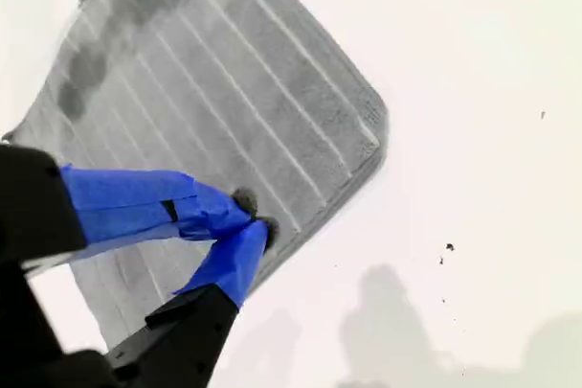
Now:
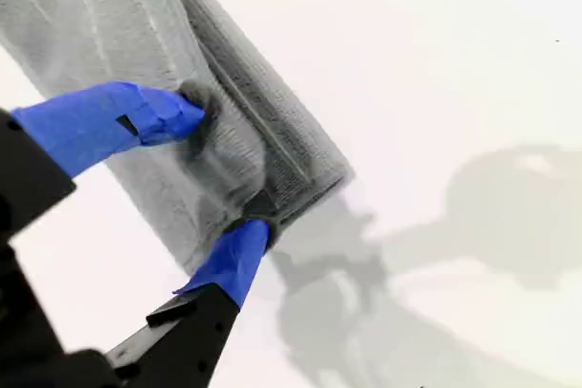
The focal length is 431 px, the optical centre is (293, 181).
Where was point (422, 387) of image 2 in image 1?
out of view
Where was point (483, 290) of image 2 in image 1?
out of view
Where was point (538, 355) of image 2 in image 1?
out of view
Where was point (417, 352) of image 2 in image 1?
out of view
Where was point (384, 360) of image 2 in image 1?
out of view
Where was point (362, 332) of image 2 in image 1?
out of view
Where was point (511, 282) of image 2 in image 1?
out of view
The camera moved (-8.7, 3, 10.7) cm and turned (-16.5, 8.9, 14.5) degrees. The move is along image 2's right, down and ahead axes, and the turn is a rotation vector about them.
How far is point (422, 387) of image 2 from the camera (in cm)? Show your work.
In image 1: out of view, so can't triangulate
Estimated depth ≈ 20.8 cm
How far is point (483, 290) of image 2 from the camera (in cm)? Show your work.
In image 1: out of view, so can't triangulate
Estimated depth ≈ 18.9 cm
